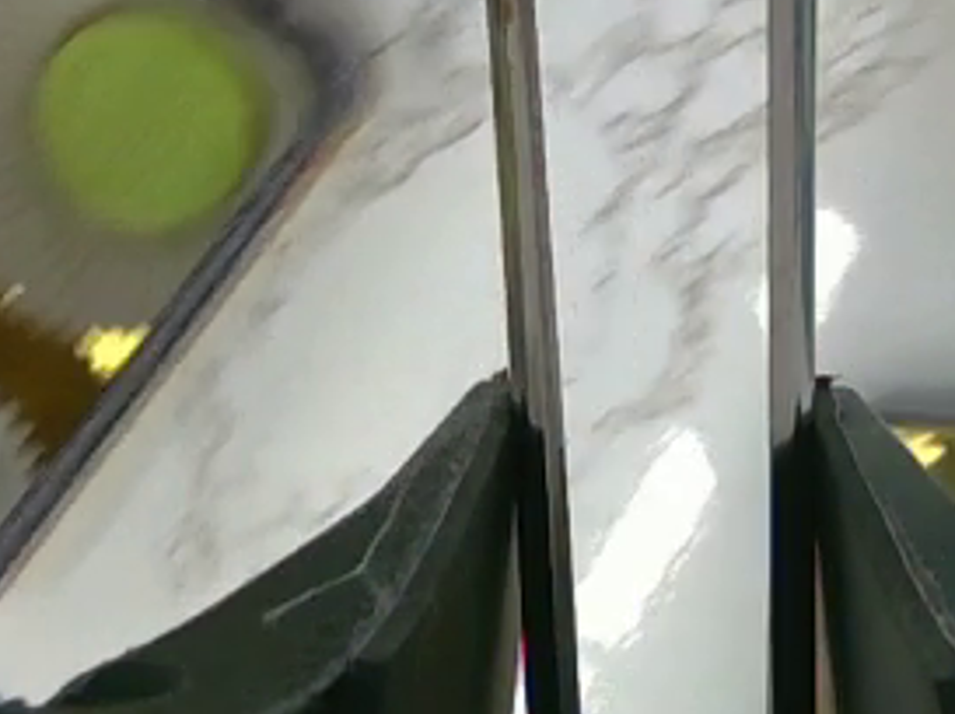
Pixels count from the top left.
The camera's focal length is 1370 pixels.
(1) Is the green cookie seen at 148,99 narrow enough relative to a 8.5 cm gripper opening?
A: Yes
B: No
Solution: A
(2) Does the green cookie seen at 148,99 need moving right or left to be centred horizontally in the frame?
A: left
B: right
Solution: B
